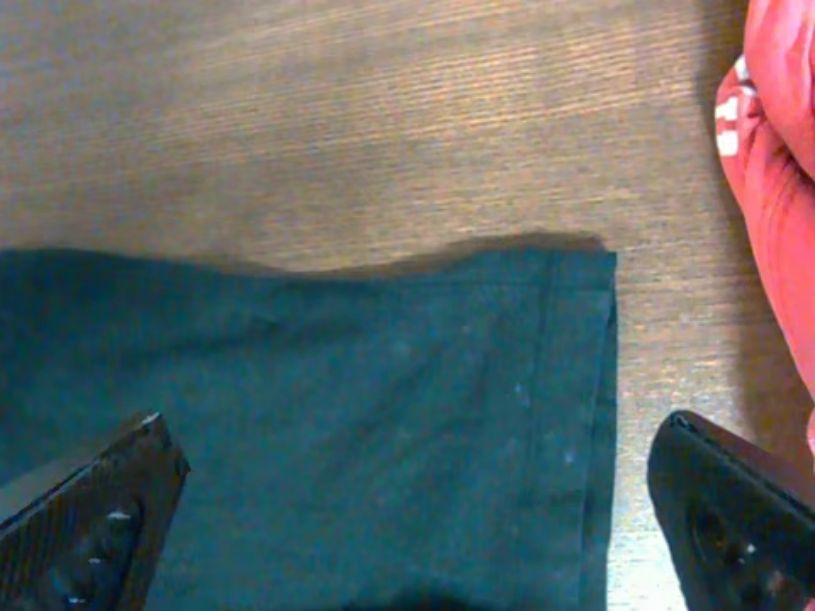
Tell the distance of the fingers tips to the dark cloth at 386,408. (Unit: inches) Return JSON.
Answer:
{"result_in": 5.3}
